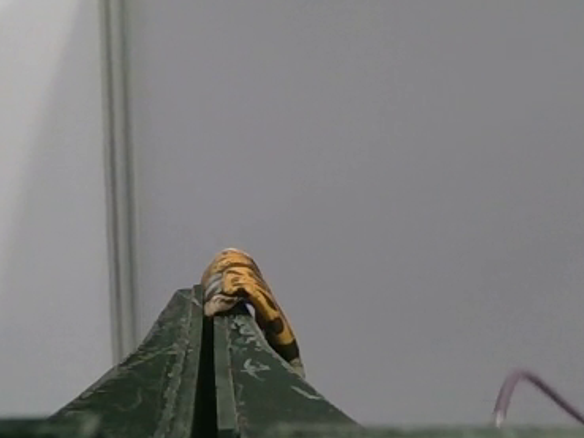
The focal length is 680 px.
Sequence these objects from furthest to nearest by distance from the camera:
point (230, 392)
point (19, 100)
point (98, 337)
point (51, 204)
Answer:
1. point (98, 337)
2. point (51, 204)
3. point (19, 100)
4. point (230, 392)

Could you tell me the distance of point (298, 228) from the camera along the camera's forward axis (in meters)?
0.867

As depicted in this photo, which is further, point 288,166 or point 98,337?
point 98,337

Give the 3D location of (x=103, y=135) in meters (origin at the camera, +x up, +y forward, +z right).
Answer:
(0.116, 0.918, -0.261)

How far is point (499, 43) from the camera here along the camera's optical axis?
29.31 inches

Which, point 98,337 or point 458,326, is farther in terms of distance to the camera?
point 98,337

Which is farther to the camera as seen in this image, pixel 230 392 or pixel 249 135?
pixel 249 135

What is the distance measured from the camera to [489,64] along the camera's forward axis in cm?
75.1

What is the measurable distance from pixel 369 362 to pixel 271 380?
79.7 centimetres

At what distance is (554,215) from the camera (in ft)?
2.487

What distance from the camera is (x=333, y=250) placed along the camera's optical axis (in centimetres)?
85.4

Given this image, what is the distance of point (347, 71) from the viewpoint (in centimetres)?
80.5

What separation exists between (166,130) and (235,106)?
0.355ft

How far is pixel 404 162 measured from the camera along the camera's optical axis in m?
0.802

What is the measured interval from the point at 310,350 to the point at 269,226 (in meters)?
0.170

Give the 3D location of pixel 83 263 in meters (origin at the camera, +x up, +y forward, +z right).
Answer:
(-0.061, 0.913, -0.288)

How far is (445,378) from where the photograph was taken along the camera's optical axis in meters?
0.835

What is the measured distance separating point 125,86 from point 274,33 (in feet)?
0.743

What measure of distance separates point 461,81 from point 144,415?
0.735 meters

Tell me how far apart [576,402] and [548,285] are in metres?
0.135

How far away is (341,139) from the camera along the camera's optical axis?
2.703 ft

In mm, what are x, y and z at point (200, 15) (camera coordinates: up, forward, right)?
(259, 856, -118)

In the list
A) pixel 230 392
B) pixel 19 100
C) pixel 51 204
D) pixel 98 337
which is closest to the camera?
pixel 230 392
